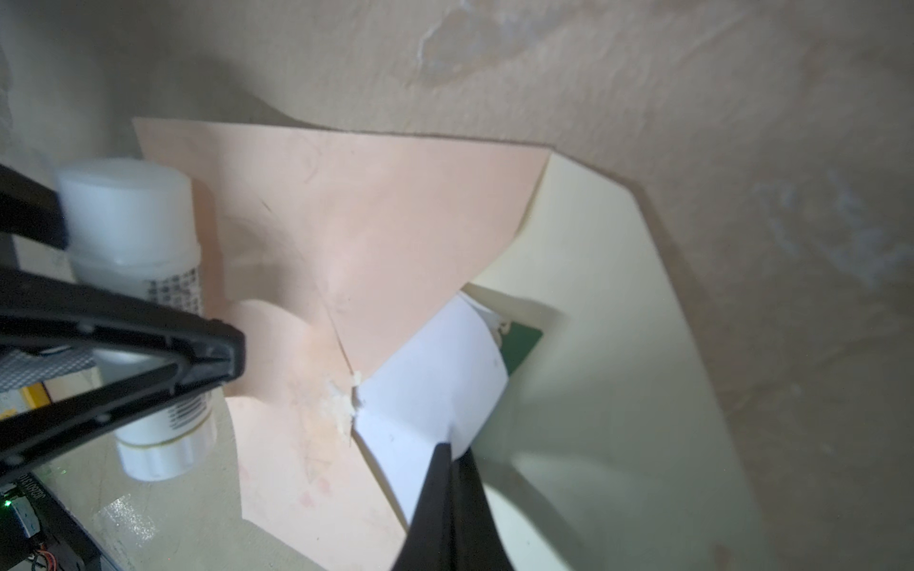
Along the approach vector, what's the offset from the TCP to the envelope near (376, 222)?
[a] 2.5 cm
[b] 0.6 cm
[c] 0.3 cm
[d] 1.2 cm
a
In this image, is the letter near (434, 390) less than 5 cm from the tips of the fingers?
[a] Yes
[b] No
a
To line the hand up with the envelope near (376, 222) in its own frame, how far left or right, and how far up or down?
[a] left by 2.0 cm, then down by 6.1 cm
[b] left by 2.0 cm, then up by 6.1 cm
b
